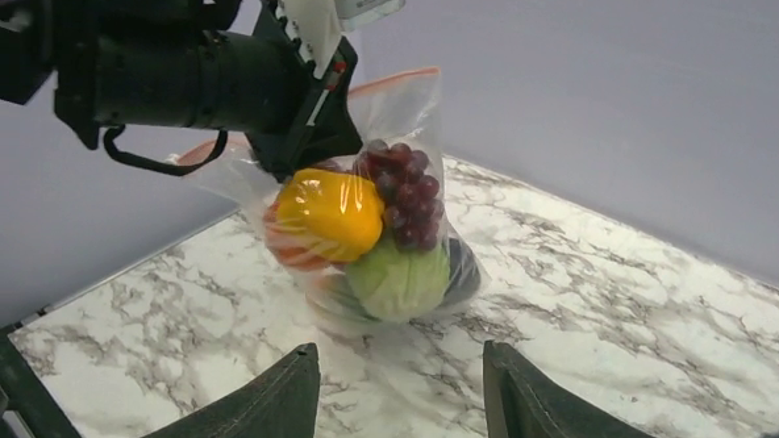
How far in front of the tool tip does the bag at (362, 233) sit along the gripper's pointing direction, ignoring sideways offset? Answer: 22.5 centimetres forward.
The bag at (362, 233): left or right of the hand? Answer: For the bag at (362, 233), it's left.
